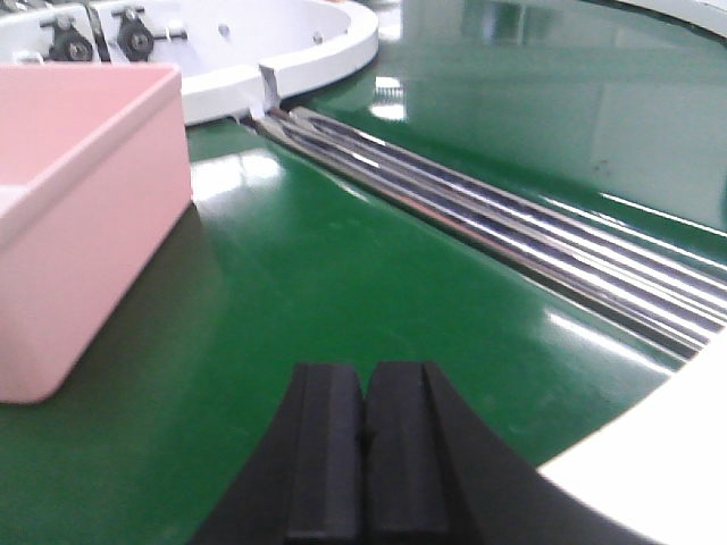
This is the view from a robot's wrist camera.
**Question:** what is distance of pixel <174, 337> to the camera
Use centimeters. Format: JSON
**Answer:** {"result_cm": 32.8}

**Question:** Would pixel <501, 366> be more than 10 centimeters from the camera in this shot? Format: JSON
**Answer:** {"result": true}

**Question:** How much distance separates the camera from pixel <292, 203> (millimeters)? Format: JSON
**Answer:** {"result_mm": 450}

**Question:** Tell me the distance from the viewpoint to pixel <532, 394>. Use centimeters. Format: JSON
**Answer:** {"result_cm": 28.5}

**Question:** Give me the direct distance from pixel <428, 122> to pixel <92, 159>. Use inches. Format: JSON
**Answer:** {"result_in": 14.3}

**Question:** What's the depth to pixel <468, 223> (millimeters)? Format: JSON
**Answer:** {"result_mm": 418}

